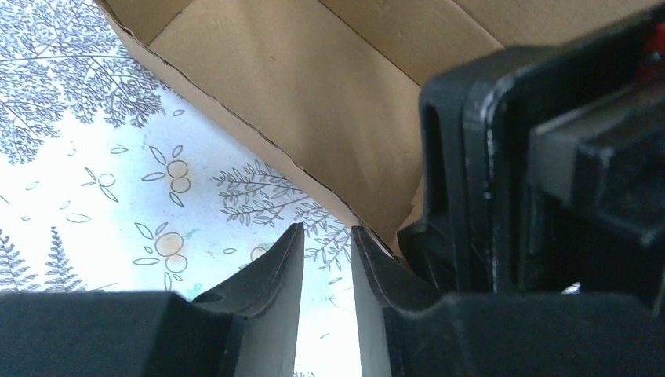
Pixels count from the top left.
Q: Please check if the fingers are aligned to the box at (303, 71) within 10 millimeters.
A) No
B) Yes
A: A) No
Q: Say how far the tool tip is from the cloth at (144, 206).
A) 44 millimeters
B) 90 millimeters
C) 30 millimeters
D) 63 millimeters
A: B) 90 millimeters
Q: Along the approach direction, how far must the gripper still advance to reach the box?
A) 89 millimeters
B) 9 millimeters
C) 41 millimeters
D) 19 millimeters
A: A) 89 millimeters
